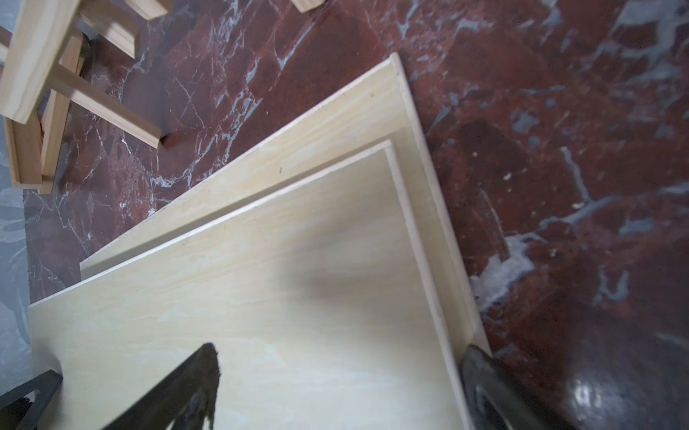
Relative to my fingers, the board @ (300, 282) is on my left.
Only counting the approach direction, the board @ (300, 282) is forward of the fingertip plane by 4.2 cm.
